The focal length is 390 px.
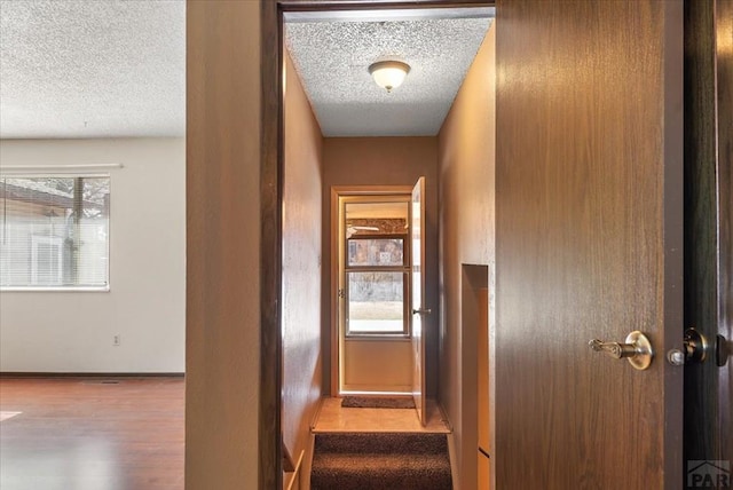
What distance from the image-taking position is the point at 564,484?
945mm

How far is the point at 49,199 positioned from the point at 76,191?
317mm

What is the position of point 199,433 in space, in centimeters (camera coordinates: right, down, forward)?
(-55, 62, 127)

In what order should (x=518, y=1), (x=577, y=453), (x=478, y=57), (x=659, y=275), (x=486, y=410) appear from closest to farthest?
(x=659, y=275) < (x=577, y=453) < (x=518, y=1) < (x=478, y=57) < (x=486, y=410)

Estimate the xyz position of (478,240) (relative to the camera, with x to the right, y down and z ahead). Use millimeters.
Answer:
(649, -23, 2240)

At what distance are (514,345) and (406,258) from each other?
10.7 ft

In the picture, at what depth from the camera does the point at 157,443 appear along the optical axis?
9.70ft

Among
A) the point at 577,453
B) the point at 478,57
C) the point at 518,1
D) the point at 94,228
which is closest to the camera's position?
the point at 577,453

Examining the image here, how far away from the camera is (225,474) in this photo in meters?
1.26

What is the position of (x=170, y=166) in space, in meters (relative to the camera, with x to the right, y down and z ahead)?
(-2.27, -0.91, 4.45)

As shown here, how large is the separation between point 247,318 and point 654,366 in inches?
42.3

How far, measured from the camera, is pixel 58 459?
272 cm

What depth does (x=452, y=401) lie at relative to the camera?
117 inches

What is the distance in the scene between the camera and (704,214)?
71cm

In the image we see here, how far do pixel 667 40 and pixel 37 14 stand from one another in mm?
2847

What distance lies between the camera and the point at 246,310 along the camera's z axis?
1.27 m

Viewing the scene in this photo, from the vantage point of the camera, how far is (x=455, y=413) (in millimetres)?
2836

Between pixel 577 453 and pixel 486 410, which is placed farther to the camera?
pixel 486 410

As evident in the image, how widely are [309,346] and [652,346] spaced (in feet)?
8.10

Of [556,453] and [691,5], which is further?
[556,453]

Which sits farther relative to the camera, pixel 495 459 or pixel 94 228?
pixel 94 228

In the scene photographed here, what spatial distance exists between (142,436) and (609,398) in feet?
11.3

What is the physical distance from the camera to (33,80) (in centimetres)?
290
